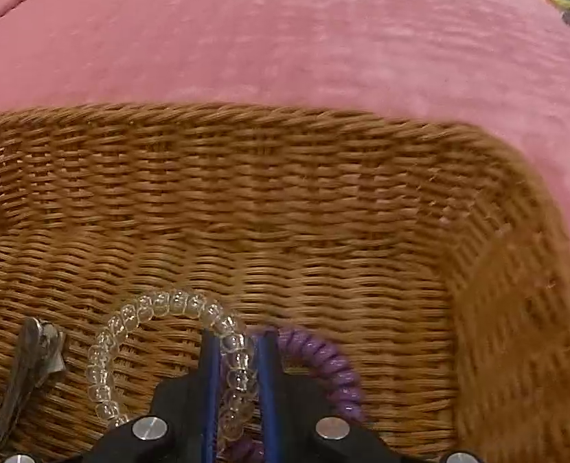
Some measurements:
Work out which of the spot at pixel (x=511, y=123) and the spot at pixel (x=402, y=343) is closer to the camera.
The spot at pixel (x=402, y=343).
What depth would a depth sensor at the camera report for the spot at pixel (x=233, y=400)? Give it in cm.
11.3 centimetres.
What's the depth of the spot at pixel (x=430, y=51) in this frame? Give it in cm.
34.4 centimetres.
